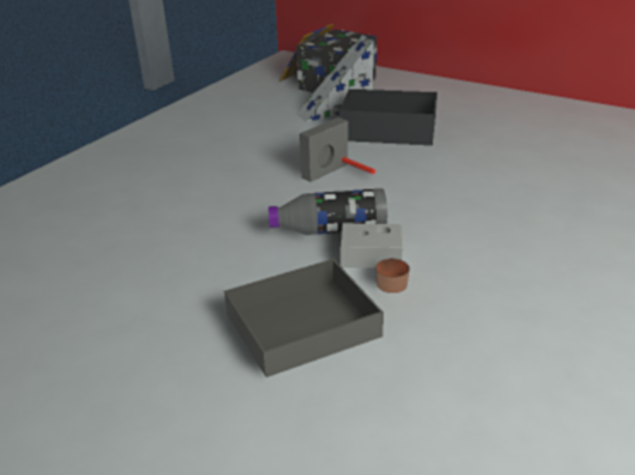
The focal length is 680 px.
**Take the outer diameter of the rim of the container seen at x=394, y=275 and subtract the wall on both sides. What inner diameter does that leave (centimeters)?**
3.9

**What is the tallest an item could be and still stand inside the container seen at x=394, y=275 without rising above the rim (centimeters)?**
1.9

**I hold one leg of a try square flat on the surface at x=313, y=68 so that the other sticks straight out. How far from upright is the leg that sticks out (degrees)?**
90

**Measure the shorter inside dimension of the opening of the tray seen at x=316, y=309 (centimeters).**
11.5

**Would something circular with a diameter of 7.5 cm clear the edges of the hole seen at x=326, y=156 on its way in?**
no

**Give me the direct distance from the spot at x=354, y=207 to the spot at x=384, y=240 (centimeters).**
7.1

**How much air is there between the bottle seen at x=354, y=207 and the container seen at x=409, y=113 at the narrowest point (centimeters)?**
25.1

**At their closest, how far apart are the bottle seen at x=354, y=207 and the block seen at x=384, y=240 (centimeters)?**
0.8

